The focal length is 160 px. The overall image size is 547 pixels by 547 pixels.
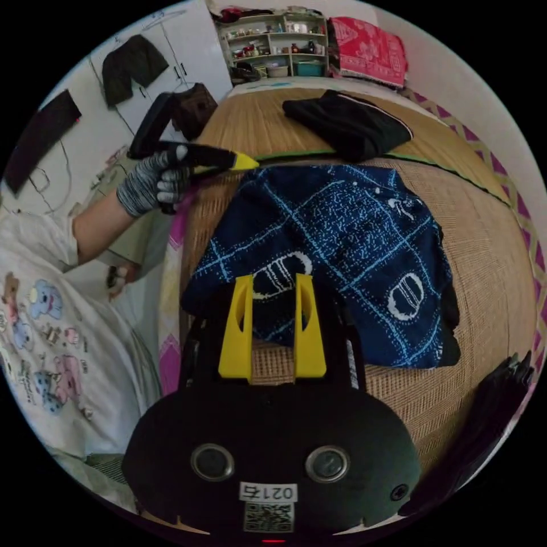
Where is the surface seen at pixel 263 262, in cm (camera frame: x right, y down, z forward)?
(-1.5, -1.8, 20.6)

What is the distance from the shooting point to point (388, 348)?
145 mm

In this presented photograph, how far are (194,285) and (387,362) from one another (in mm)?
269

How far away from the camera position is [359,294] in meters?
0.172

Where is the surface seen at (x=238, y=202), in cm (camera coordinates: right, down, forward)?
(-6.3, -12.8, 25.7)

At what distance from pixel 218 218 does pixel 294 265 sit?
0.577ft

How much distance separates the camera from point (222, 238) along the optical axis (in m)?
0.229

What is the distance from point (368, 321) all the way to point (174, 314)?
280 millimetres

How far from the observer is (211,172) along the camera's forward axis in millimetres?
322

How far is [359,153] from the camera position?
26.5cm

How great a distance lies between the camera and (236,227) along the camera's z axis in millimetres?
234

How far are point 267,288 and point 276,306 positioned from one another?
2.6cm

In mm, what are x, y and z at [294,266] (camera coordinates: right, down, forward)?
(24, -13, 197)

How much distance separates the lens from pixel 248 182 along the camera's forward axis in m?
0.266

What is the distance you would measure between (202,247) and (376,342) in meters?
0.291

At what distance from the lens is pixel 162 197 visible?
24.2cm

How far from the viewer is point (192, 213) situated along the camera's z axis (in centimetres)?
29.4

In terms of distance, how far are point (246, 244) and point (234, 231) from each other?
35mm
